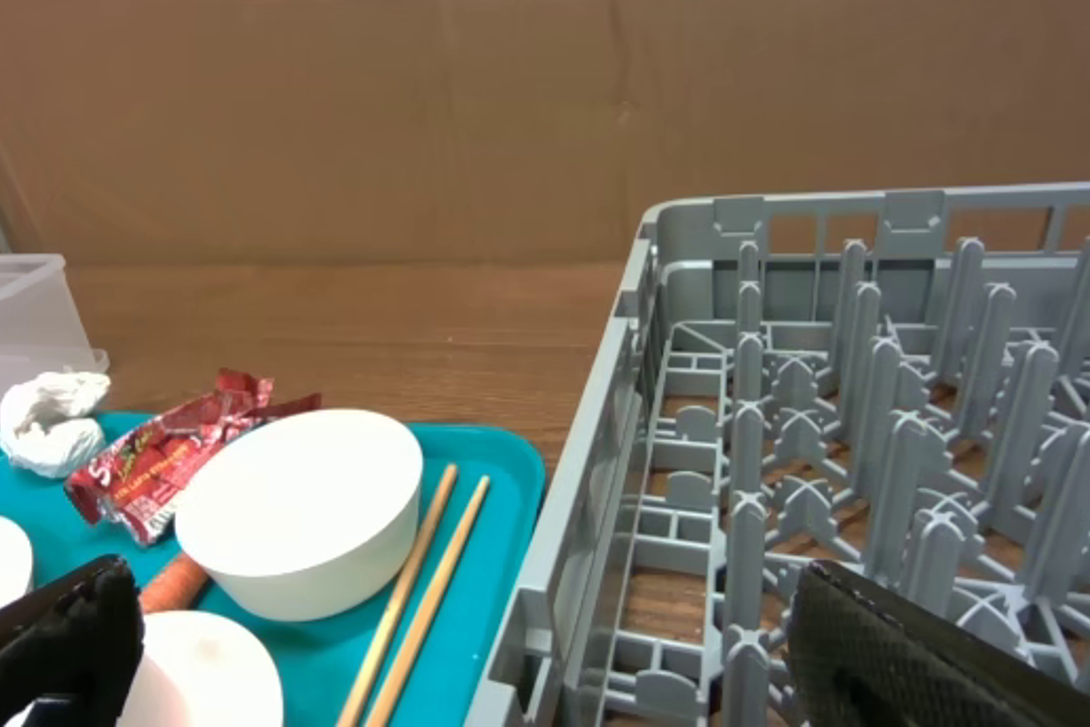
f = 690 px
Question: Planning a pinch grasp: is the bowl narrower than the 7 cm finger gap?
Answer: no

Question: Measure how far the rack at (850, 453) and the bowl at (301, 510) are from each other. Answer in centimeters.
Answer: 27.6

